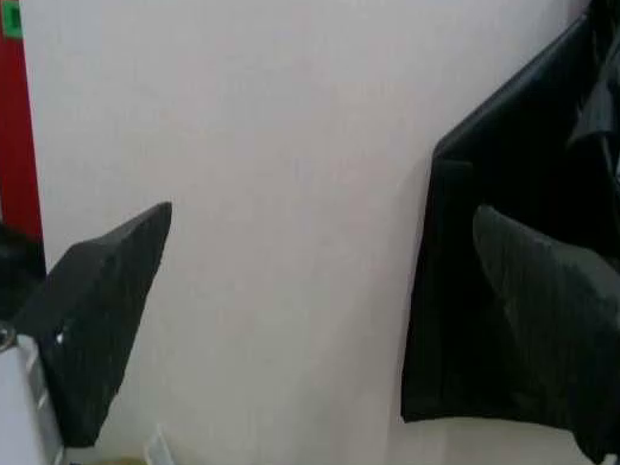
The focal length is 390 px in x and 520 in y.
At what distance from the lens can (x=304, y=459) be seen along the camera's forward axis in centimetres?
55.0

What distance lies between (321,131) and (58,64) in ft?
0.968

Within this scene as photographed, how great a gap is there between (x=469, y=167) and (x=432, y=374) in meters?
0.185

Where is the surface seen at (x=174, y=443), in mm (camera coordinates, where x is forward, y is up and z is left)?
(546, -225, 194)

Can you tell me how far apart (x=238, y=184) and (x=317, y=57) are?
0.454 ft

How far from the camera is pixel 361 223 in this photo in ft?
1.490

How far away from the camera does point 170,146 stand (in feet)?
1.409

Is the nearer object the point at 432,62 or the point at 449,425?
the point at 432,62

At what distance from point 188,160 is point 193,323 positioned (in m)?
0.161

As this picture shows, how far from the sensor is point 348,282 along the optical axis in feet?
1.559

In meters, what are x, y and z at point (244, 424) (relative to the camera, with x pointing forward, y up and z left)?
(0.536, -0.199, 0.092)

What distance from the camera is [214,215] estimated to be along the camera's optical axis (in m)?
0.453

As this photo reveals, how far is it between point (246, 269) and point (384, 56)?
24.2 cm

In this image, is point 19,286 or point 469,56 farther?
point 19,286

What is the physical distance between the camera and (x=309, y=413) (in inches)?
20.83

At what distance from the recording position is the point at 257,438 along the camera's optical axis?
21.34 inches

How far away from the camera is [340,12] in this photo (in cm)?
39.3

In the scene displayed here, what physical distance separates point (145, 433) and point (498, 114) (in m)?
0.540

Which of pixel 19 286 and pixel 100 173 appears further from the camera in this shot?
pixel 19 286

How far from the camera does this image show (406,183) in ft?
1.444

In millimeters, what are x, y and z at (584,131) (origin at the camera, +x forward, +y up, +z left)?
(372, 72, -257)
